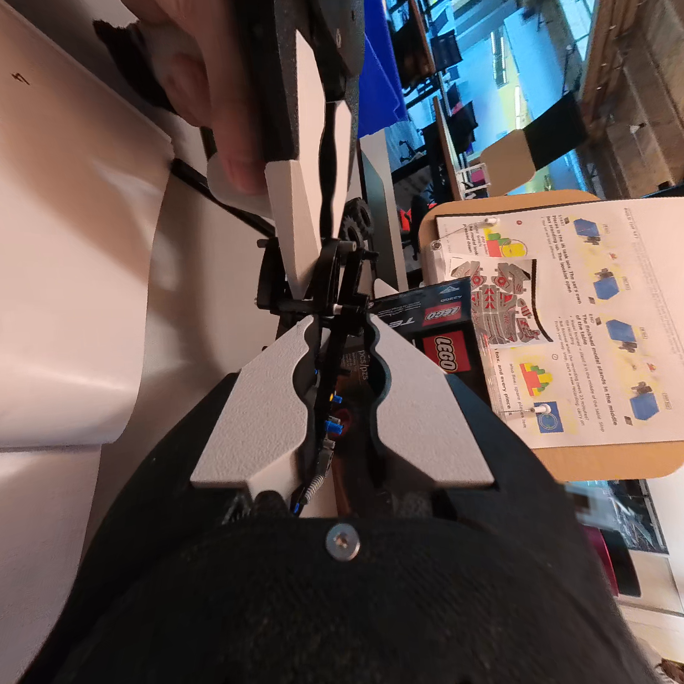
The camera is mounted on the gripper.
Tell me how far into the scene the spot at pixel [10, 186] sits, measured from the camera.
11.7 centimeters
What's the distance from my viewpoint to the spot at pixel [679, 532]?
478.9 centimeters
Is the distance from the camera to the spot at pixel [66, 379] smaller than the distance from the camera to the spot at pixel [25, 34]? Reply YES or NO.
YES
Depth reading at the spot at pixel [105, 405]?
11.2 centimeters
